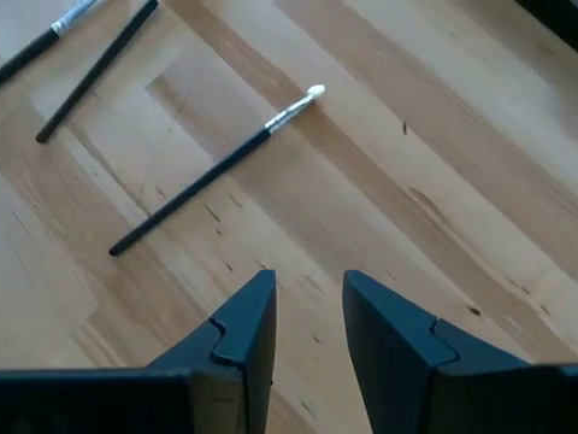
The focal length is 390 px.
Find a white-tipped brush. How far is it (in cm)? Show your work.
Position in the image: (217, 169)
Edges: (112, 255), (323, 85)
Size in the image = √((323 - 112)² + (255 - 85)²) = 271 px
Physical size ≈ 14.6 cm
Distance from the camera = focal length × physical size / size in the image = 390 × 14.6 / 271 = 21.0 cm
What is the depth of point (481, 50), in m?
0.216
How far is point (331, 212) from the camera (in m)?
0.206
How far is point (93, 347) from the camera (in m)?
0.199
